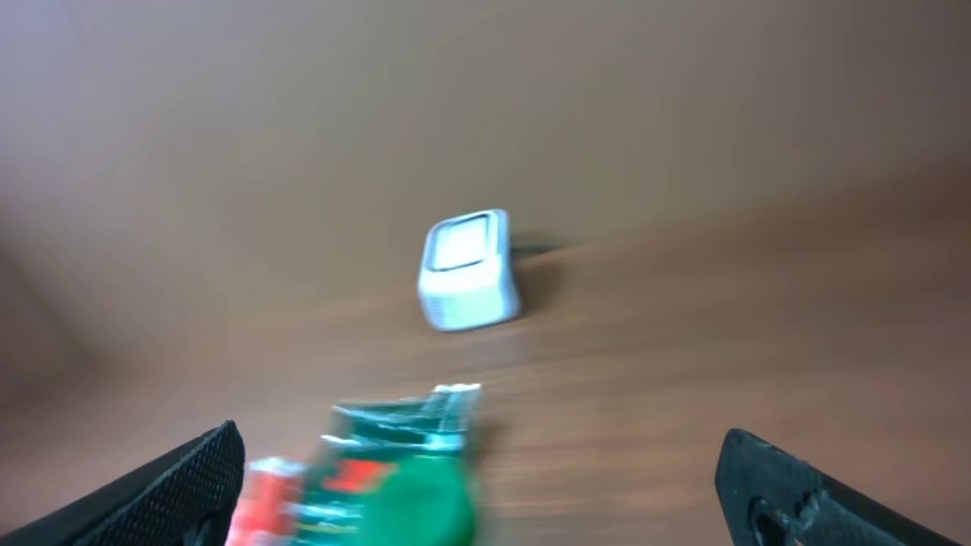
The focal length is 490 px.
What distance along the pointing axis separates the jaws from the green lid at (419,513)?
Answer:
About 9.1 cm along the axis.
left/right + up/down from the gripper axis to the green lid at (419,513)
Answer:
Move the gripper 3.0 cm to the left and 12.9 cm down.
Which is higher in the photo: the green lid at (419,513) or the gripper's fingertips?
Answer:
The gripper's fingertips are higher in the photo.
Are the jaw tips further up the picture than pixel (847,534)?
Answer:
Yes.
